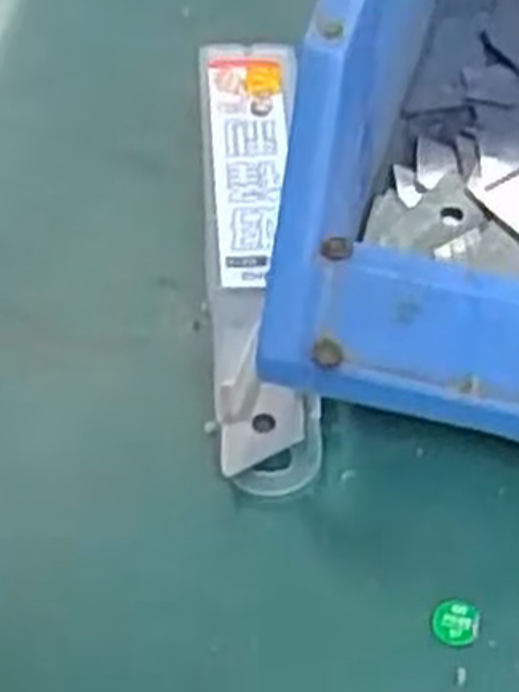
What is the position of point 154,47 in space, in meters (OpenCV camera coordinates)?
(-0.027, -0.079, 0.344)

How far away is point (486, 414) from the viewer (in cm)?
24.8

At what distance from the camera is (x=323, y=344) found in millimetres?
250

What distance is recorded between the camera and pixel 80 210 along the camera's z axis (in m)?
0.318

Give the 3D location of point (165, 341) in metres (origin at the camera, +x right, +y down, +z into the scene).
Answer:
(-0.022, -0.001, 0.296)

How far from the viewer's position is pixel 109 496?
10.69 inches

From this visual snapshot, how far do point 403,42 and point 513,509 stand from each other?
0.115 meters

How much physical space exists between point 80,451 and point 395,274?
0.084 meters

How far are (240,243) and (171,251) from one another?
21 mm

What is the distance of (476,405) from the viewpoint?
0.811ft

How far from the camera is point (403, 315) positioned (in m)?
0.247

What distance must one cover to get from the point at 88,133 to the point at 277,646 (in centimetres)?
15.0

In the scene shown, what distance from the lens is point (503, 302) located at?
9.53 inches

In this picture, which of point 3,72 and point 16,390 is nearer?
point 16,390

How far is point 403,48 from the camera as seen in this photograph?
302 mm

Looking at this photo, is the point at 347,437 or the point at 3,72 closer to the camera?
the point at 347,437

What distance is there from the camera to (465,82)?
327 millimetres

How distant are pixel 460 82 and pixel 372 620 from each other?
0.151 m

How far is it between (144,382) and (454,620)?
9.3cm

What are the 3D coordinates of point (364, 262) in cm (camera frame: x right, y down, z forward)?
(2.1, -1.6, 24.6)
